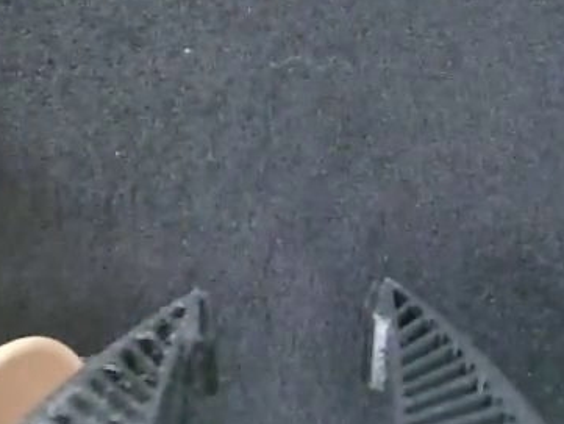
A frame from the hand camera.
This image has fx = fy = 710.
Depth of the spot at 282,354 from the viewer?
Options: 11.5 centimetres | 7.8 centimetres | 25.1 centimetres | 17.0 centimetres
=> 17.0 centimetres
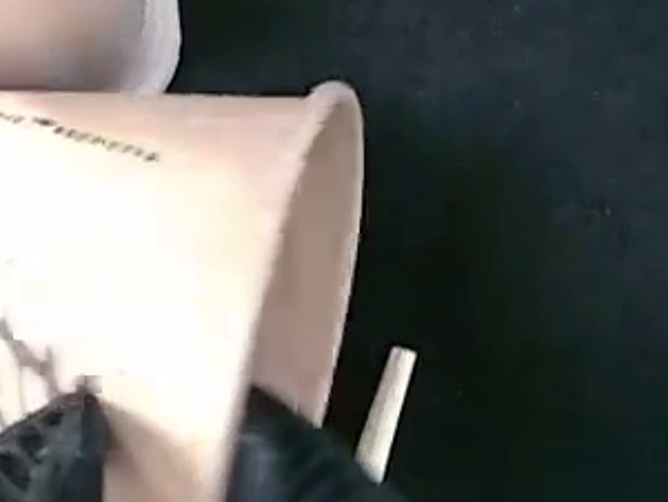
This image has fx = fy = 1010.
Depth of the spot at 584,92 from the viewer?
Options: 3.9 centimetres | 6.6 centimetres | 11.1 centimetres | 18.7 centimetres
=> 18.7 centimetres
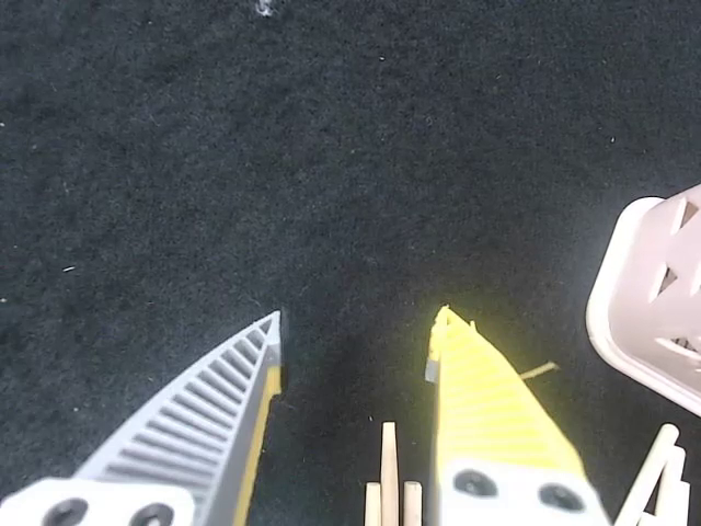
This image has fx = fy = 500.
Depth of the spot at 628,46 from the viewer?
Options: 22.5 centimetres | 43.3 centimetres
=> 22.5 centimetres
